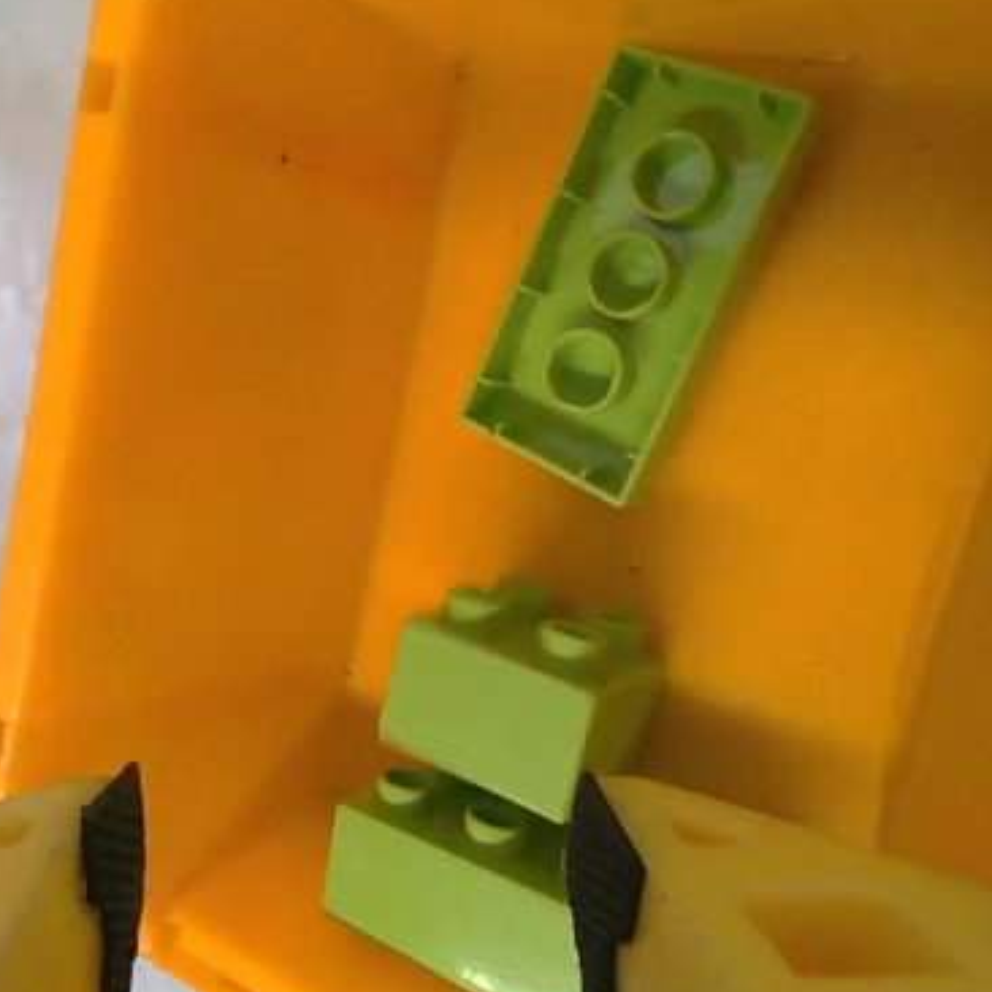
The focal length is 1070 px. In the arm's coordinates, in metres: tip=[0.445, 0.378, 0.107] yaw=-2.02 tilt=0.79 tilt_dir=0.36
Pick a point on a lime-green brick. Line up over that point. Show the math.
Lime-green brick: pixel (445, 874)
Spot straight below the gripper: (641, 701)
Error right in the picture ≈ -0.026 m
Error up in the picture ≈ -0.027 m
Picture right, in the arm's axes = (cos(yaw), sin(yaw)) = (cos(-2.02), sin(-2.02)) = (-0.434, -0.901)
Picture up, in the arm's axes = (-sin(yaw), cos(yaw)) = (0.901, -0.434)
Move = error right · picture right + error up · picture up = -0.026 · (-0.434, -0.901) + (-0.027) · (0.901, -0.434) = (-0.013, 0.035) m
New position = tip + move = (0.445, 0.378) + (-0.013, 0.035) = (0.432, 0.413) m
Distance to move = √((-0.013)² + 0.035²) = 0.037 m
Lined up before the move (within 0.02 m)? 0.037 ≥ 0.02, so no
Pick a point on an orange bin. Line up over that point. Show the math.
Orange bin: pixel (917, 548)
Spot straight below the gripper: (641, 701)
Error right in the picture ≈ 0.033 m
Error up in the picture ≈ 0.021 m
Picture right, in the arm's axes = (cos(yaw), sin(yaw)) = (cos(-2.02), sin(-2.02)) = (-0.434, -0.901)
Picture up, in the arm's axes = (-sin(yaw), cos(yaw)) = (0.901, -0.434)
Move = error right · picture right + error up · picture up = 0.033 · (-0.434, -0.901) + 0.021 · (0.901, -0.434) = (0.005, -0.039) m
New position = tip + move = (0.445, 0.378) + (0.005, -0.039) = (0.450, 0.339) m
Distance to move = √(0.005² + (-0.039)²) = 0.039 m
Lined up before the move (within 0.02 m)? 0.039 ≥ 0.02, so no
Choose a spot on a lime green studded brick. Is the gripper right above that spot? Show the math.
Lime green studded brick: pixel (687, 155)
Spot straight below the gripper: (641, 701)
Error right in the picture ≈ 0.007 m
Error up in the picture ≈ 0.077 m
Picture right, in the arm's axes = (cos(yaw), sin(yaw)) = (cos(-2.02), sin(-2.02)) = (-0.434, -0.901)
Picture up, in the arm's axes = (-sin(yaw), cos(yaw)) = (0.901, -0.434)
Move = error right · picture right + error up · picture up = 0.007 · (-0.434, -0.901) + 0.077 · (0.901, -0.434) = (0.066, -0.040) m
New position = tip + move = (0.445, 0.378) + (0.066, -0.040) = (0.511, 0.338) m
Distance to move = √(0.066² + (-0.040)²) = 0.077 m
Lined up (within 0.02 m)? 0.077 ≥ 0.02, so no
